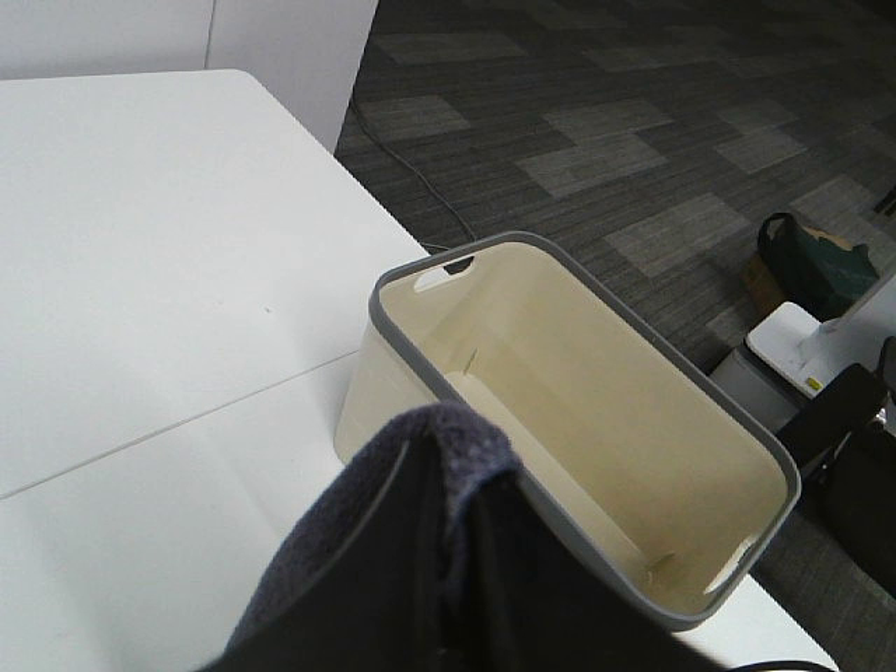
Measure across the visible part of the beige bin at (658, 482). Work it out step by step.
Real size ≈ 38.0 cm
Opposite edges: (369, 311), (780, 522)
Size in pixels = sqrt((780 - 369)^2 + (522 - 311)^2) = 462 px
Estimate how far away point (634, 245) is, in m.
2.742
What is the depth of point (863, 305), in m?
1.975
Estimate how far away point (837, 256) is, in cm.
271.0
